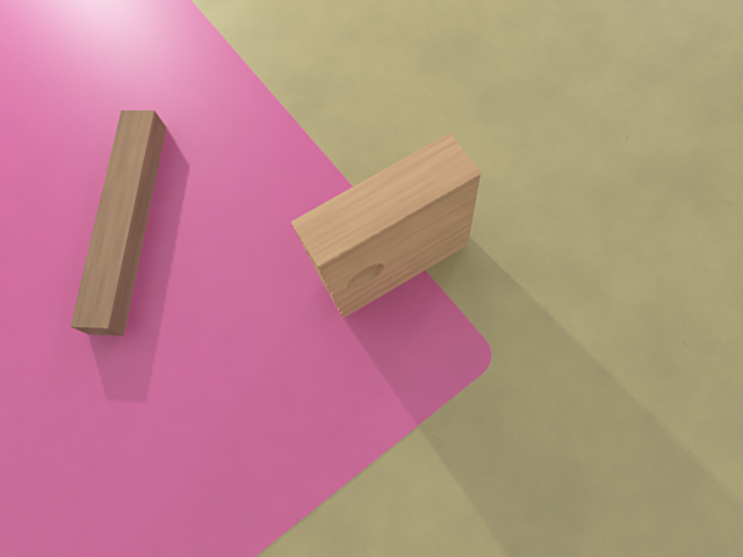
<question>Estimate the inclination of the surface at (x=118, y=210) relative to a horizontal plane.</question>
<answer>0°</answer>
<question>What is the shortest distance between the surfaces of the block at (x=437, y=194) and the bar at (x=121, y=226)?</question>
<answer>4.6 inches</answer>
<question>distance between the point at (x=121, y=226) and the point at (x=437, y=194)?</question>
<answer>7.9 inches</answer>
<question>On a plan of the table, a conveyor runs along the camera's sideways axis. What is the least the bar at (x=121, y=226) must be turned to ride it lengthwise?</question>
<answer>86°</answer>
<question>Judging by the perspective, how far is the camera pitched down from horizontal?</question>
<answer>70°</answer>
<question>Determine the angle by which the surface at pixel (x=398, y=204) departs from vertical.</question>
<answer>90°</answer>
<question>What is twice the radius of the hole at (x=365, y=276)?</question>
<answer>0.9 inches</answer>
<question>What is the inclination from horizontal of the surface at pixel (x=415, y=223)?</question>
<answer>90°</answer>
